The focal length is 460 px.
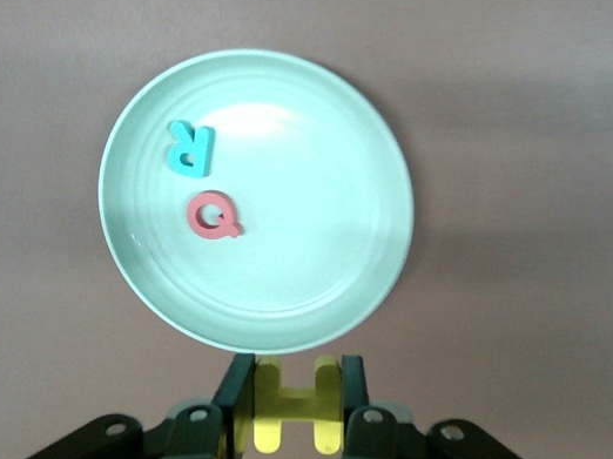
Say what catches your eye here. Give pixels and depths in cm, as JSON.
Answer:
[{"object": "green plate", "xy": [334, 112], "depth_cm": 27.5}]

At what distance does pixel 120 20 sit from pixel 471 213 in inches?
10.07

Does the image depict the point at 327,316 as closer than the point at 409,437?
No

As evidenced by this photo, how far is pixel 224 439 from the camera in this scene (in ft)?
0.40

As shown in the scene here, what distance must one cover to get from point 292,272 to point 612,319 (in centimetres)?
22.9

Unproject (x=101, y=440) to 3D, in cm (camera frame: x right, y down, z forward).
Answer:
(-4.9, 5.0, 11.0)

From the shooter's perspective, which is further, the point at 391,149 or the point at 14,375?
the point at 14,375

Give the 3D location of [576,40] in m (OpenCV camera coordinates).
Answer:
(0.160, -0.113, 0.260)

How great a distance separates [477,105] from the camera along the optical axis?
0.28 metres

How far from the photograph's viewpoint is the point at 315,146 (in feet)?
0.95

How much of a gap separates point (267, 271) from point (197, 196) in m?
0.07

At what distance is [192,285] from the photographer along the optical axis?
0.33m

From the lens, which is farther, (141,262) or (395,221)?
(141,262)

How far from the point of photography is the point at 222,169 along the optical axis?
302 mm

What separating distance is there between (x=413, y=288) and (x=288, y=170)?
0.397ft

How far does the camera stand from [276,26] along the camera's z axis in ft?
0.90

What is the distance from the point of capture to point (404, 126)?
11.27 inches

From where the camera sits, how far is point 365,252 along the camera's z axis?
0.992ft
